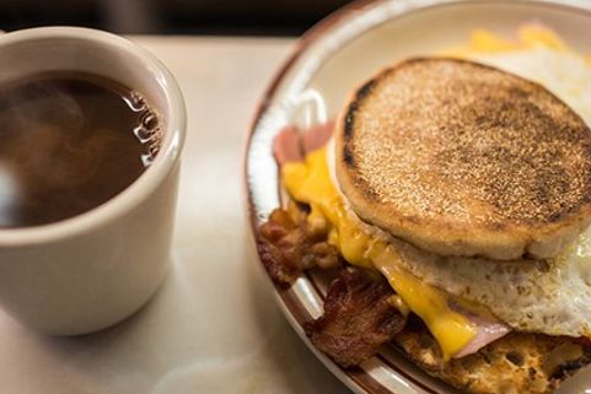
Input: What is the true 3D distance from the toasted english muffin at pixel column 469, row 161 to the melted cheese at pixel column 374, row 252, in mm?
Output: 47 mm
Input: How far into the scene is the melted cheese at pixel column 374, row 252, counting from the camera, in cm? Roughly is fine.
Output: 39 cm
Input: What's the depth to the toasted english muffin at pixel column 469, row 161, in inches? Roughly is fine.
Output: 16 in
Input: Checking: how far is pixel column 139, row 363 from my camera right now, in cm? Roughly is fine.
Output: 40 cm
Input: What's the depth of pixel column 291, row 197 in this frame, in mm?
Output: 422 mm
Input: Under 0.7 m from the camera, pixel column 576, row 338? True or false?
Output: True
